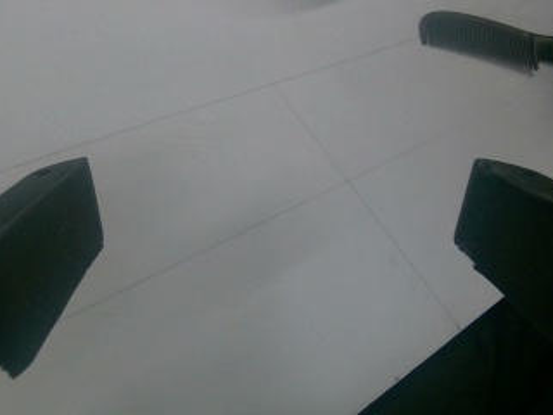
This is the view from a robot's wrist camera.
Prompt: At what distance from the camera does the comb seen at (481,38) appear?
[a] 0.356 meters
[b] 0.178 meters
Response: a

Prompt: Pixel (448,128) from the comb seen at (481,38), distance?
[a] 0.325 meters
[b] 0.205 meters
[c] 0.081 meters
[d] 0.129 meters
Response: d

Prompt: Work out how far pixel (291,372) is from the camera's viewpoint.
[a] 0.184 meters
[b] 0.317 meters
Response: a

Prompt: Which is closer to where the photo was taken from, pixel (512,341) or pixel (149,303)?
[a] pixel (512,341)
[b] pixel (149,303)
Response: b

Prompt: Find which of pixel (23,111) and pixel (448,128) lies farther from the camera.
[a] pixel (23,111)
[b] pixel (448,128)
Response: b

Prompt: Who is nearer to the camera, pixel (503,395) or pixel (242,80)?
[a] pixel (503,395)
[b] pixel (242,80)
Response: a

